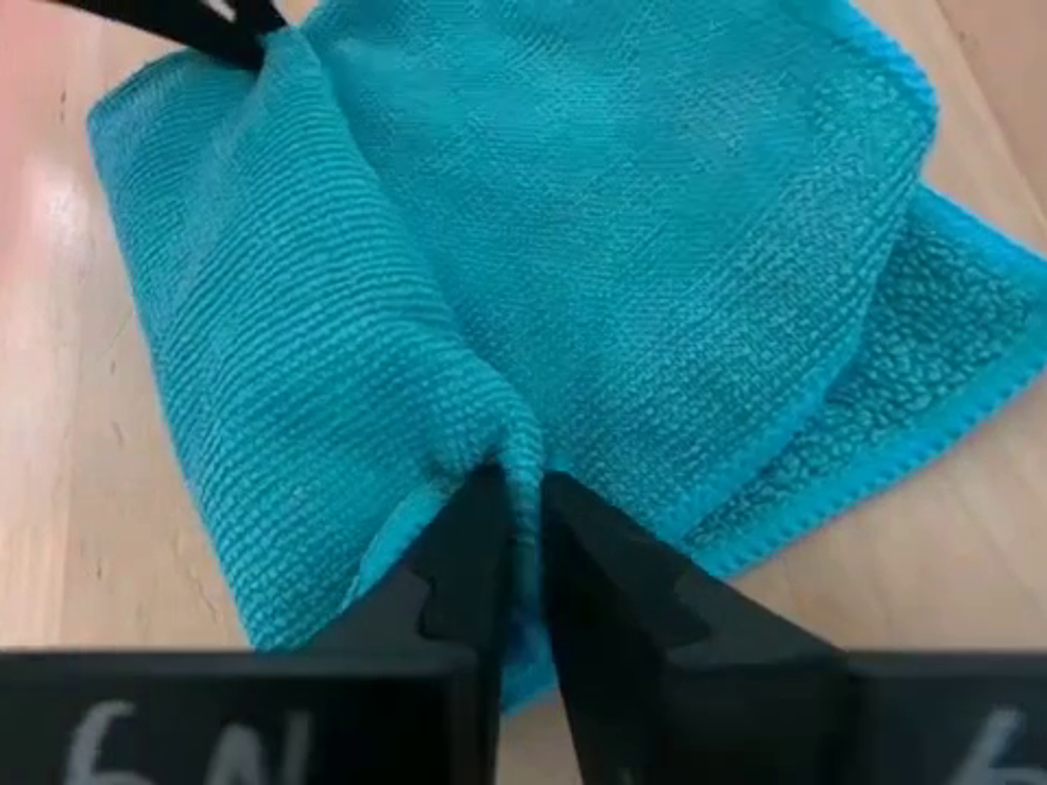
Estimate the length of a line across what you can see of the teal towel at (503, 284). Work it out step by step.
Physical size ≈ 13.8 cm
Opposite edges: (183, 476), (900, 47)
Size in the image = √((900 - 183)² + (476 - 47)²) = 836 px
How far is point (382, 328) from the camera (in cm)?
11.6
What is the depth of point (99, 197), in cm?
18.4
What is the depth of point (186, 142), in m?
0.162
